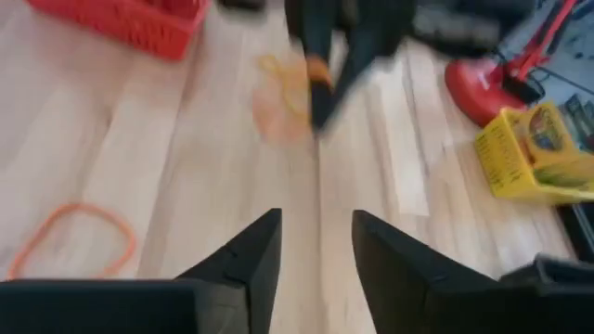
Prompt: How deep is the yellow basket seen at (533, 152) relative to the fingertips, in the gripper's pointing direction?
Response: about 242 mm

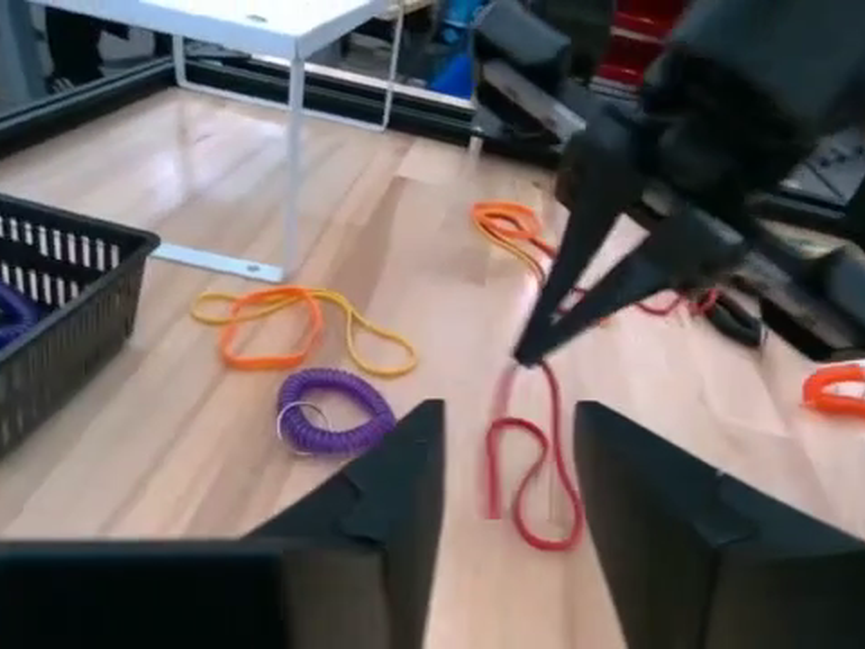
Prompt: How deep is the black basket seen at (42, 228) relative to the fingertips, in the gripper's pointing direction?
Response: about 164 mm

